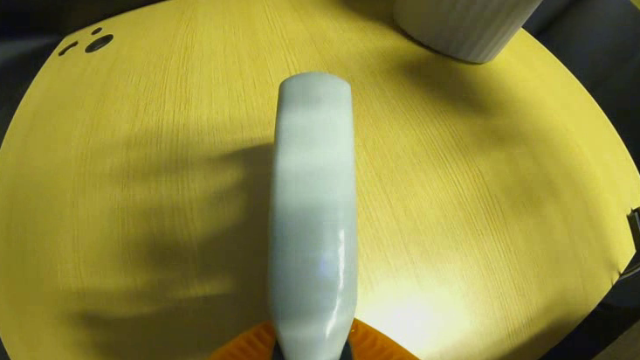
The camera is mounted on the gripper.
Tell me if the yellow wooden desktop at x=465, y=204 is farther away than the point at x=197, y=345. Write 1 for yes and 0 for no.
1
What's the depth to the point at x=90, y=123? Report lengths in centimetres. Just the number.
16.7
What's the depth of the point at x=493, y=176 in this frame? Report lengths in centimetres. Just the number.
20.1
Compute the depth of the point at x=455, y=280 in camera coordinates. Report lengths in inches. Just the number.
6.4
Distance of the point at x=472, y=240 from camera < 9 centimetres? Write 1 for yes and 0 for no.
0
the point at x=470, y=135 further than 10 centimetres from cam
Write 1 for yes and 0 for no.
1
